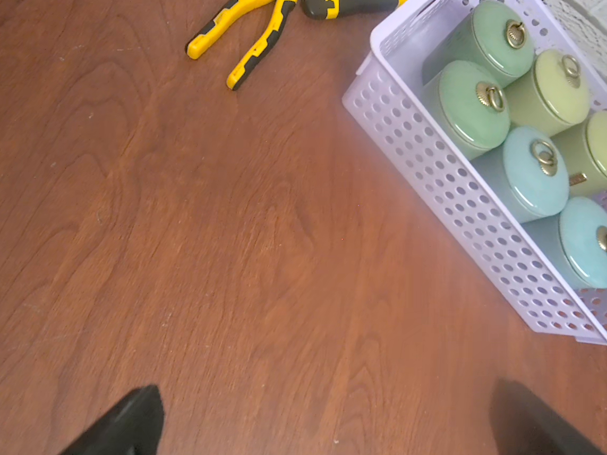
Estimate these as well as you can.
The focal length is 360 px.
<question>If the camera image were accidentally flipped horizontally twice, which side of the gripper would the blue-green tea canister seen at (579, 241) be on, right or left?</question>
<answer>right</answer>
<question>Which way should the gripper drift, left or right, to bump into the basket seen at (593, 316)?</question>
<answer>right</answer>
